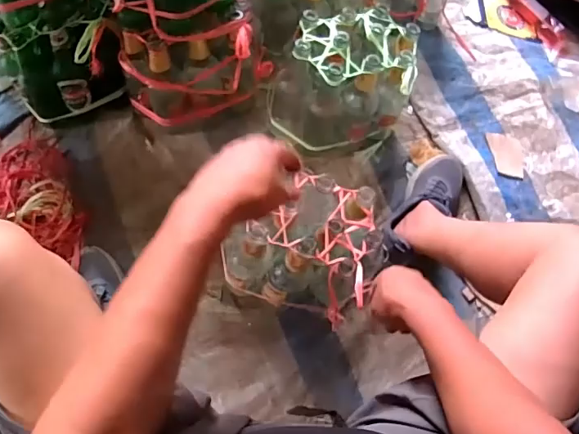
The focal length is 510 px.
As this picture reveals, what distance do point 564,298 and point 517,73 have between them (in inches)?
32.22

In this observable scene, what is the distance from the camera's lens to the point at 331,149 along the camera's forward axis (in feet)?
3.24

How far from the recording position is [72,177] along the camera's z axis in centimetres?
94.4

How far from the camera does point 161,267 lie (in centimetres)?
38.9

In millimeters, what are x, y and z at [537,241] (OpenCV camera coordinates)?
(294, 24, 548)

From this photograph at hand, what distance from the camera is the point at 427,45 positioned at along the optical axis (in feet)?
3.55

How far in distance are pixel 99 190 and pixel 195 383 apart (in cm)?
40.6

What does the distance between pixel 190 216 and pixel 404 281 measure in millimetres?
273

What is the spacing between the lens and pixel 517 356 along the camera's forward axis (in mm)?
463

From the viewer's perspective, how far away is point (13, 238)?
0.38 m

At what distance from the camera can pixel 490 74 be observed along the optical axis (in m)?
1.09

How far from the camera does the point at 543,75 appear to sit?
1116mm

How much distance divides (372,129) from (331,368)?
0.46 metres

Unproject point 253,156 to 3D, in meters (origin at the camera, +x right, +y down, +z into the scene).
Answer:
(-0.034, -0.058, 0.478)

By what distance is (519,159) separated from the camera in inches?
40.51

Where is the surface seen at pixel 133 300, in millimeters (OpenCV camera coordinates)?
(-122, 64, 378)
